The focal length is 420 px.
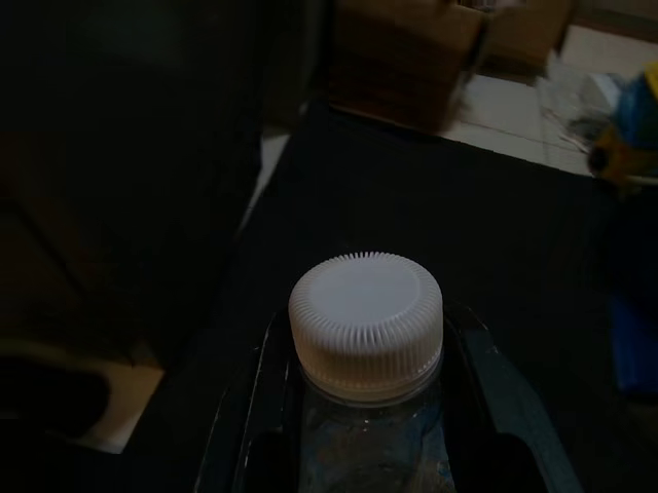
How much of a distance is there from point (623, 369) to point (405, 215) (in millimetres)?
534

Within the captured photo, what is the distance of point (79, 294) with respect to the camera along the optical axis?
485 millimetres

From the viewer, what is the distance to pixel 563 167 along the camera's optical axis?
1128mm

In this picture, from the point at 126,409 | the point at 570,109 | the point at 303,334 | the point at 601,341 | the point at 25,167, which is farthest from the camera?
the point at 570,109

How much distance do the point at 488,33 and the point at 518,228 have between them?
0.461 m

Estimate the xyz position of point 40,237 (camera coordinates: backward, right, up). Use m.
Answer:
(-0.398, -0.274, 0.005)

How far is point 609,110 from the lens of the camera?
3.848ft

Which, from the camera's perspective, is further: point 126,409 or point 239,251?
point 239,251

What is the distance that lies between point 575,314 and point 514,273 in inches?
5.72

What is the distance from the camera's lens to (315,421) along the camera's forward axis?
7.4 cm

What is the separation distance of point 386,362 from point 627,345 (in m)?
0.997

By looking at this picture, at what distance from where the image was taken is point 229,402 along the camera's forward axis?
0.231 ft

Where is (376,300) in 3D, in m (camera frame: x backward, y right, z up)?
(-0.074, 0.009, -0.010)

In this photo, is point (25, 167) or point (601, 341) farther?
point (601, 341)

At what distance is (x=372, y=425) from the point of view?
0.076 metres

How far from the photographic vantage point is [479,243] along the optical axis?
932 mm

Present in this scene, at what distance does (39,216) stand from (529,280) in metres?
0.880

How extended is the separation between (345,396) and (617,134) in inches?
49.77

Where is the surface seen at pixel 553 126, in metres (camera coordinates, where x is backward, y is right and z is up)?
(-1.236, 0.685, 0.350)

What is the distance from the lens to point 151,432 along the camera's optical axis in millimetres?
644

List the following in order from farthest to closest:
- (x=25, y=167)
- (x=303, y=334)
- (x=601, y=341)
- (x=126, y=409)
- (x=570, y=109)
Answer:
(x=570, y=109), (x=601, y=341), (x=126, y=409), (x=25, y=167), (x=303, y=334)

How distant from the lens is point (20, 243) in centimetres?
41.5

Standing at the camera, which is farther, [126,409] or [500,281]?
[500,281]
